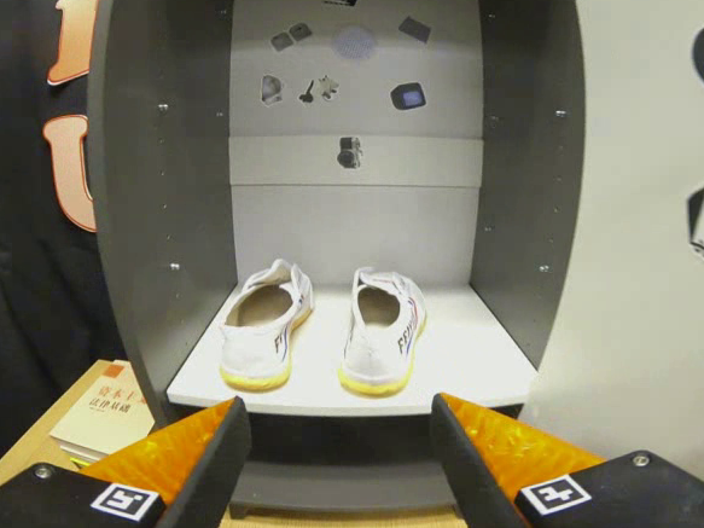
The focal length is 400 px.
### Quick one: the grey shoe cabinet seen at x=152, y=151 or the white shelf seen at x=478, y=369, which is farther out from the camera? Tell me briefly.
The more distant is the white shelf.

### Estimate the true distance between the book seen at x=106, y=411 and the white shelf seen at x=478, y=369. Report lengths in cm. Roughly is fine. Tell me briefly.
Just about 56 cm.

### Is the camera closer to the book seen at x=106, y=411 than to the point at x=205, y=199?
no

